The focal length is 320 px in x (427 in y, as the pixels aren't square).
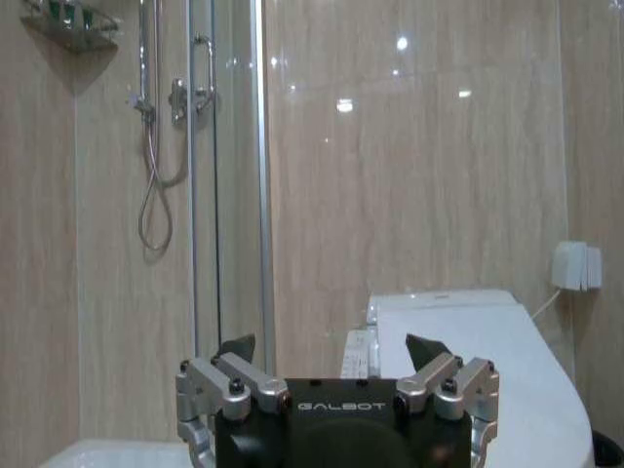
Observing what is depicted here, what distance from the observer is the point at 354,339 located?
969 mm

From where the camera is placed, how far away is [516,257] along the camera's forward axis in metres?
1.167

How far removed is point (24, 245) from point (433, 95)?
161.1 cm

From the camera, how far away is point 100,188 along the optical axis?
1400 mm

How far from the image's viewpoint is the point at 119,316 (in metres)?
1.374

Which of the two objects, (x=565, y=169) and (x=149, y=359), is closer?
(x=565, y=169)

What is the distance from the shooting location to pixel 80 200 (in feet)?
4.625

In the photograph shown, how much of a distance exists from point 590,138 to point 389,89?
2.182ft

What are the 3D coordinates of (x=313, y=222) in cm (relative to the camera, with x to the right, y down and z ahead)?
(-1.0, -4.2, 127.3)

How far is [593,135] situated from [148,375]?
5.787 feet

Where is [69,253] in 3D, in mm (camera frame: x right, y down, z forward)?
(-1068, 57, 1374)

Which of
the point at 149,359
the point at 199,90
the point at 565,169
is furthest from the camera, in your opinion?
the point at 149,359

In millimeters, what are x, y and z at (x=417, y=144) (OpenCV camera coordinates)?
(392, -265, 1229)

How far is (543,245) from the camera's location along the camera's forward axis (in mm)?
1155

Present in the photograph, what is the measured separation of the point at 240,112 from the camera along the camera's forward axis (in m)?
1.330

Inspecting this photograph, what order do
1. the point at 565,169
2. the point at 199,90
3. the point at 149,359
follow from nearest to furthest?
1. the point at 199,90
2. the point at 565,169
3. the point at 149,359

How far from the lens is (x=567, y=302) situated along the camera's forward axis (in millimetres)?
1121

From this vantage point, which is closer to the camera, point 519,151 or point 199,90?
point 199,90

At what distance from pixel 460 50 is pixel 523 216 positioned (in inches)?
20.67

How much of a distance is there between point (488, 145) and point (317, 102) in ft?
2.183

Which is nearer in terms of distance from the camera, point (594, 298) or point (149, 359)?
point (594, 298)

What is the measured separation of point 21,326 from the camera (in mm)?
1177

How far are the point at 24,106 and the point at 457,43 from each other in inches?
65.75
